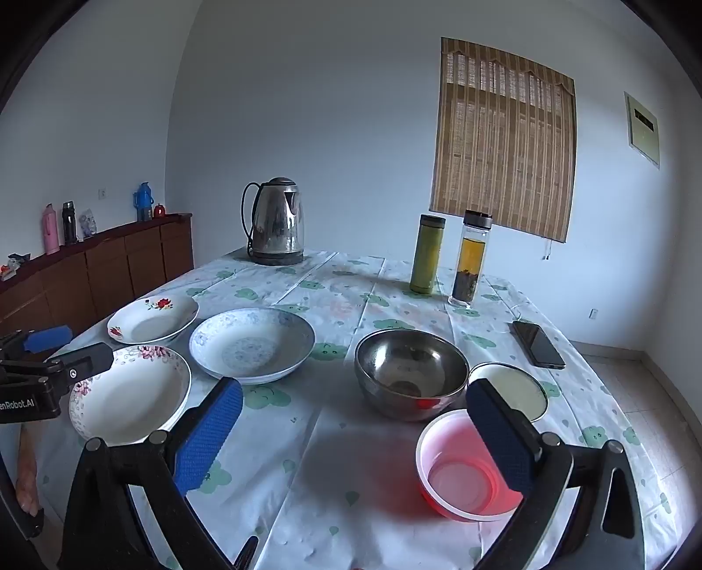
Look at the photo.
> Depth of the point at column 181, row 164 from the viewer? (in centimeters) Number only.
196.3
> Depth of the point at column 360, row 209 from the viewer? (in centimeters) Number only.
186.1
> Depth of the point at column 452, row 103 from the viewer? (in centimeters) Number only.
146.4
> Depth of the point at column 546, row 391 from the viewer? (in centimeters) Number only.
31.2
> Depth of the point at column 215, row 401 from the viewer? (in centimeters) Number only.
8.4
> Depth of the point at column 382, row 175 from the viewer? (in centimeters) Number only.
174.1
